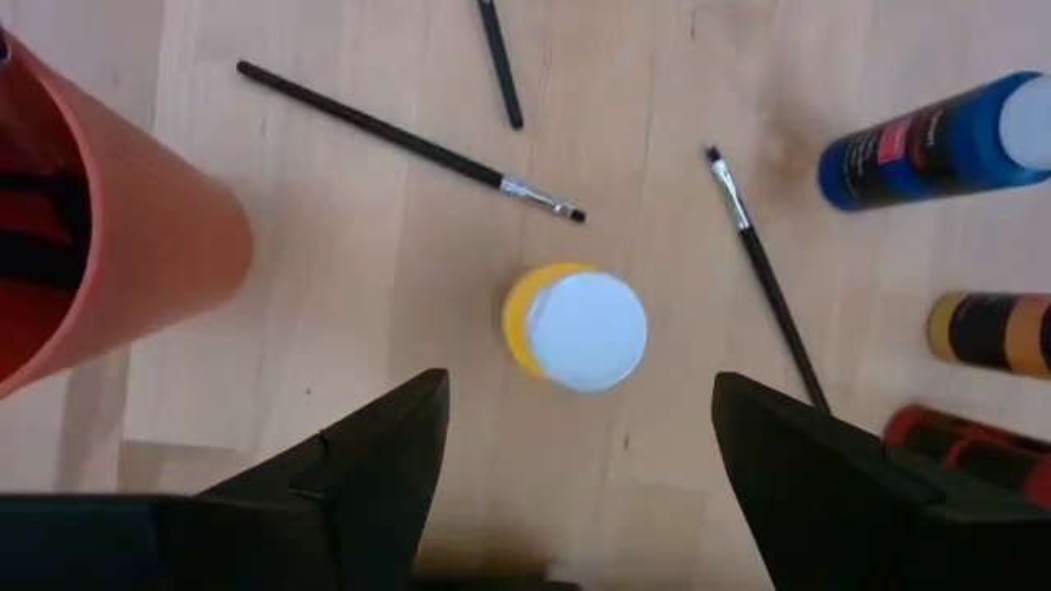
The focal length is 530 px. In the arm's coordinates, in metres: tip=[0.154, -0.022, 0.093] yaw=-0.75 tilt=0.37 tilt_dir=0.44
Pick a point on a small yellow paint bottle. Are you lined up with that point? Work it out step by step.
Small yellow paint bottle: at (573, 329)
Going straight down, the gripper lands at: (570, 386)
Error right in the picture ≈ 0.000 m
Error up in the picture ≈ 0.013 m
Picture right, in the arm's axes = (cos(yaw), sin(yaw)) = (cos(-0.75), sin(-0.75)) = (0.732, -0.682)
Picture up, in the arm's axes = (-sin(yaw), cos(yaw)) = (0.682, 0.732)
Move = error right × picture right + error up × picture up = 0.000 × (0.732, -0.682) + 0.013 × (0.682, 0.732) = (0.009, 0.010) m
New position = tip + move = (0.154, -0.022) + (0.009, 0.010) = (0.163, -0.012) m
Length of the move = √(0.009² + 0.010²) = 0.013 m
Lined up (within 0.02 m)? 0.013 < 0.02, so yes
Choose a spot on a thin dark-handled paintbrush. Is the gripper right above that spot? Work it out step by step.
Thin dark-handled paintbrush: at (403, 140)
Going straight down, the gripper lands at: (570, 386)
Error right in the picture ≈ -0.045 m
Error up in the picture ≈ 0.079 m
Picture right, in the arm's axes = (cos(yaw), sin(yaw)) = (cos(-0.75), sin(-0.75)) = (0.732, -0.682)
Picture up, in the arm's axes = (-sin(yaw), cos(yaw)) = (0.682, 0.732)
Move = error right × picture right + error up × picture up = -0.045 × (0.732, -0.682) + 0.079 × (0.682, 0.732) = (0.021, 0.089) m
New position = tip + move = (0.154, -0.022) + (0.021, 0.089) = (0.175, 0.067) m
Length of the move = √(0.021² + 0.089²) = 0.091 m
Lined up (within 0.02 m)? 0.091 ≥ 0.02, so no
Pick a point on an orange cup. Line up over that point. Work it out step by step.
Orange cup: at (99, 247)
Going straight down, the gripper lands at: (570, 386)
Error right in the picture ≈ -0.090 m
Error up in the picture ≈ 0.029 m
Picture right, in the arm's axes = (cos(yaw), sin(yaw)) = (cos(-0.75), sin(-0.75)) = (0.732, -0.682)
Picture up, in the arm's axes = (-sin(yaw), cos(yaw)) = (0.682, 0.732)
Move = error right × picture right + error up × picture up = -0.090 × (0.732, -0.682) + 0.029 × (0.682, 0.732) = (-0.046, 0.083) m
New position = tip + move = (0.154, -0.022) + (-0.046, 0.083) = (0.108, 0.061) m
Length of the move = √((-0.046)² + 0.083²) = 0.095 m
Lined up before the move (within 0.02 m)? 0.095 ≥ 0.02, so no
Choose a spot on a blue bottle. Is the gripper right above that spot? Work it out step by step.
Blue bottle: at (936, 146)
Going straight down, the gripper lands at: (570, 386)
Error right in the picture ≈ 0.130 m
Error up in the picture ≈ 0.068 m
Picture right, in the arm's axes = (cos(yaw), sin(yaw)) = (cos(-0.75), sin(-0.75)) = (0.732, -0.682)
Picture up, in the arm's axes = (-sin(yaw), cos(yaw)) = (0.682, 0.732)
Move = error right × picture right + error up × picture up = 0.130 × (0.732, -0.682) + 0.068 × (0.682, 0.732) = (0.142, -0.039) m
New position = tip + move = (0.154, -0.022) + (0.142, -0.039) = (0.296, -0.061) m
Length of the move = √(0.142² + (-0.039)²) = 0.147 m
Lined up (within 0.02 m)? 0.147 ≥ 0.02, so no
